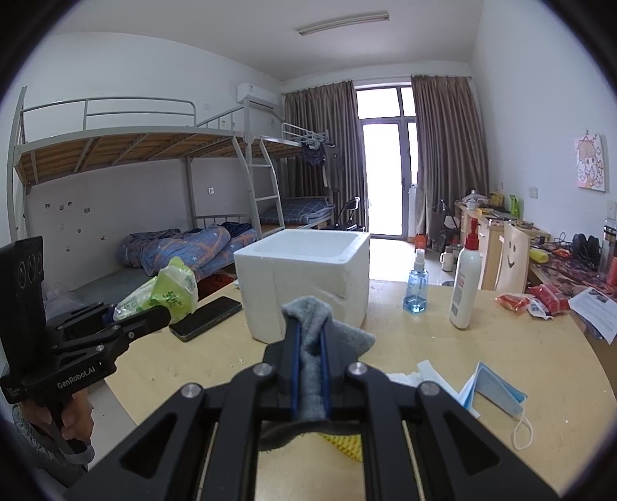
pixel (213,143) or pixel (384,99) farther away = pixel (384,99)
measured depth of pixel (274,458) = 19 cm
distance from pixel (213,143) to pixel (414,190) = 296 cm
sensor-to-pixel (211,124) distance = 233 cm
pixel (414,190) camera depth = 336 cm
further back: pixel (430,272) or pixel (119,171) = pixel (430,272)
